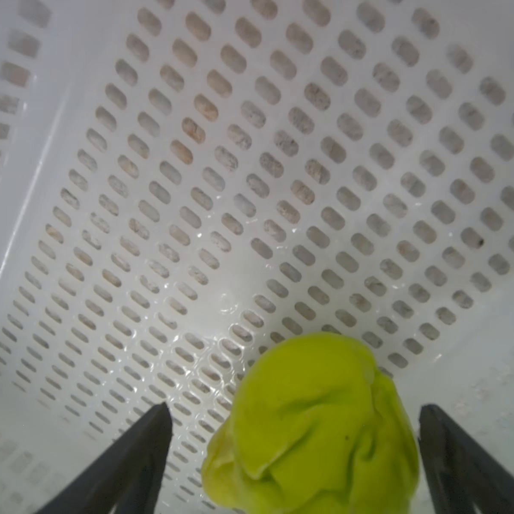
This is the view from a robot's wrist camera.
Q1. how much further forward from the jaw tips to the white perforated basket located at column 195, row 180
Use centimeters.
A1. roughly 6.5 centimeters

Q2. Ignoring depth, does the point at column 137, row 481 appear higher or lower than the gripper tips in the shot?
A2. lower

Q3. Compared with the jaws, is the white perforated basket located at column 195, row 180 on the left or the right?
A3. left

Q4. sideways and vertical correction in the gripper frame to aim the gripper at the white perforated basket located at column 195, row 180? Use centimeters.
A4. 4.7 centimeters to the left and 5.9 centimeters up

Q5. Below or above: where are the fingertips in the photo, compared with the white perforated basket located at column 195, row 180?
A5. below

